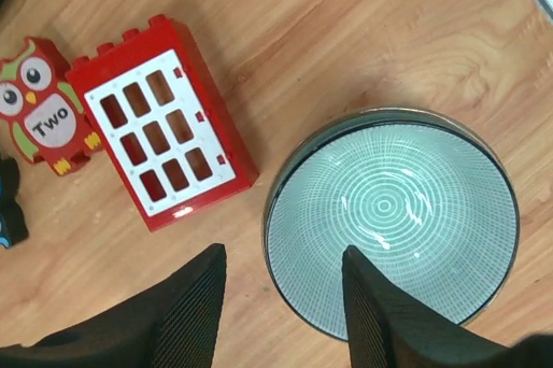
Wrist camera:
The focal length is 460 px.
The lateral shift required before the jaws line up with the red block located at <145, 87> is 0.074 meters to the left.
